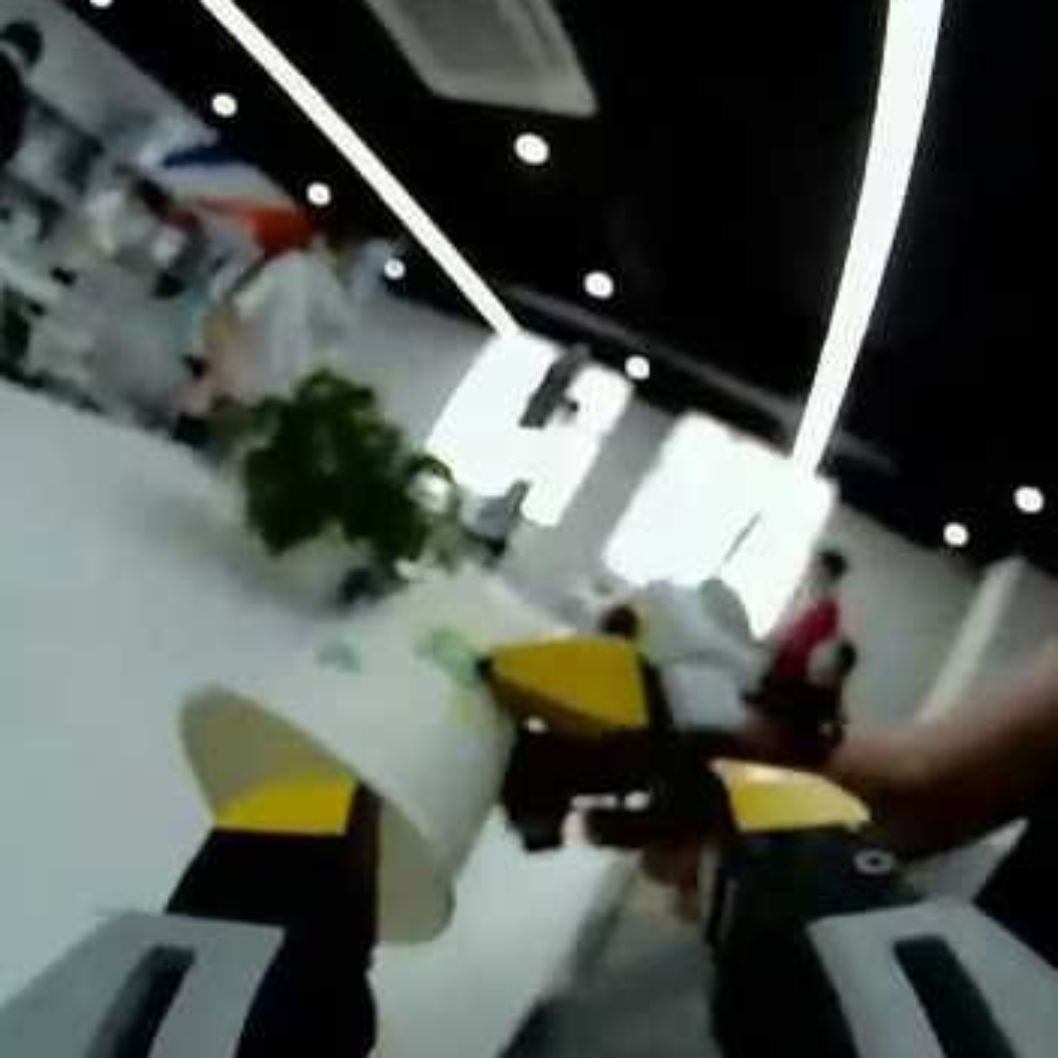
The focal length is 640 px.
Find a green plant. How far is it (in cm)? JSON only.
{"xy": [332, 470], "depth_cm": 76.7}
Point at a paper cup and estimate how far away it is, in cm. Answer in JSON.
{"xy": [386, 707], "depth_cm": 12.0}
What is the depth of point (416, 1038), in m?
0.26
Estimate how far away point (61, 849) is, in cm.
23.7
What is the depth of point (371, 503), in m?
0.83
